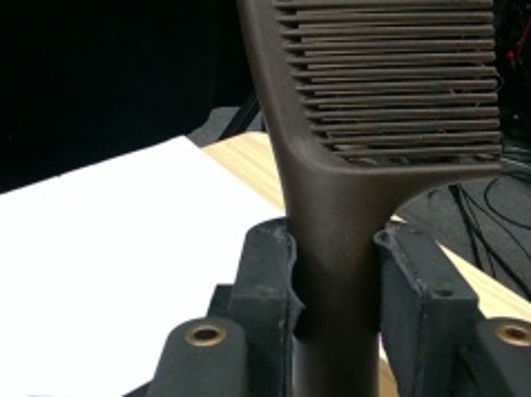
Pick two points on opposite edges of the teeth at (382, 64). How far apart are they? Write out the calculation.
Physical size ≈ 4.0 cm
Edge pixels: (290, 68), (495, 60)
Size in pixels = √((495 − 290)² + (68 − 60)²) = 205 px
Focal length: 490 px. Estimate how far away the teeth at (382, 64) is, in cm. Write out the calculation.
Distance from the camera = focal length × physical size / size in pixels = 490 × 4.0 / 205 = 9.6 cm
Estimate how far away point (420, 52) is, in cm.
9.4
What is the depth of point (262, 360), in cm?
7.6
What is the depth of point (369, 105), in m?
0.095
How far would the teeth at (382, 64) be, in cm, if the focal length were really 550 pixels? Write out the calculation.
Distance from the camera = focal length × physical size / size in pixels = 550 × 4.0 / 205 = 10.7 cm
